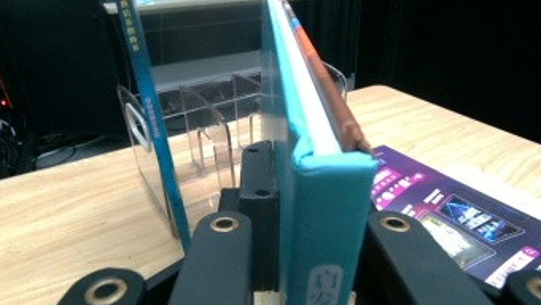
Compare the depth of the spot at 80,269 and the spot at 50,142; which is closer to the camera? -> spot at 80,269
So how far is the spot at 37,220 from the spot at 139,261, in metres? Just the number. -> 0.162
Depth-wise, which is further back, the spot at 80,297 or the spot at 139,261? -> spot at 139,261
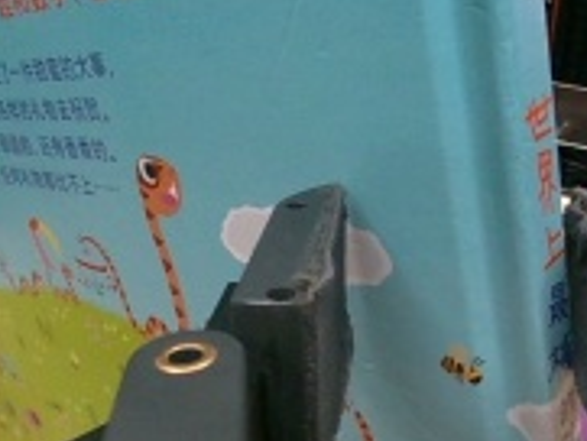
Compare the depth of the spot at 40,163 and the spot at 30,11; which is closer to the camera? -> spot at 30,11
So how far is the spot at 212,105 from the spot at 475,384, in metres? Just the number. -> 0.061
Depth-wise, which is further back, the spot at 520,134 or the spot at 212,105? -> spot at 212,105
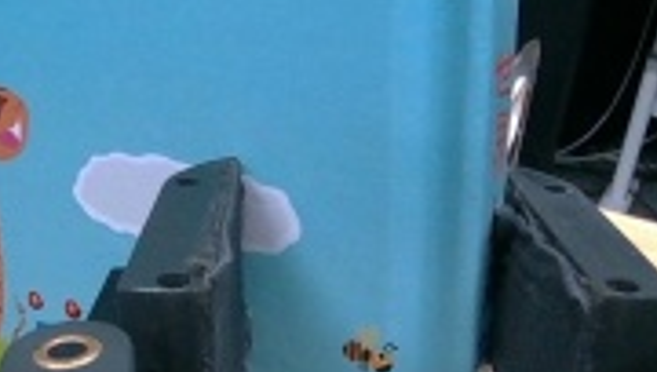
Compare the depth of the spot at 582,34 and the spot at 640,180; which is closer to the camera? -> spot at 582,34
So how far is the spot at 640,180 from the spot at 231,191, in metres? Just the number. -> 2.165
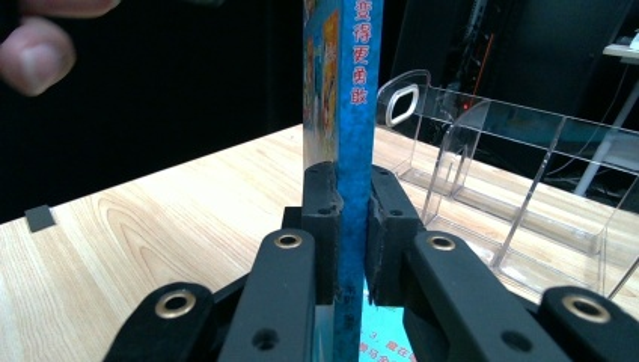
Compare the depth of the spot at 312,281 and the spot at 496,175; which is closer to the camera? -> spot at 312,281
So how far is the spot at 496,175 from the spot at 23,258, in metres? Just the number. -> 0.575
